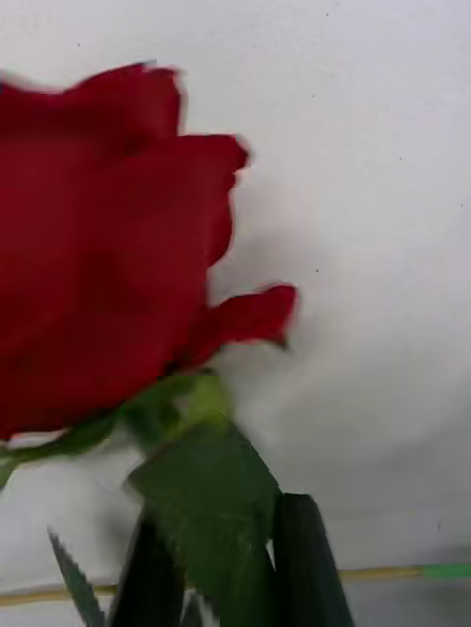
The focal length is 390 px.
1. Guess how far pixel (118, 460) is from the lens.
A: 82 millimetres B: 124 millimetres
B
2. Guess how far pixel (294, 373) is from the lens.
A: 61 millimetres B: 13 millimetres C: 28 millimetres D: 130 millimetres
D
3. Guess how far pixel (213, 61) is from the lens.
A: 64 millimetres B: 127 millimetres C: 90 millimetres
B
4. Guess how far pixel (452, 472) is from the lens.
A: 136 millimetres B: 83 millimetres C: 50 millimetres
A
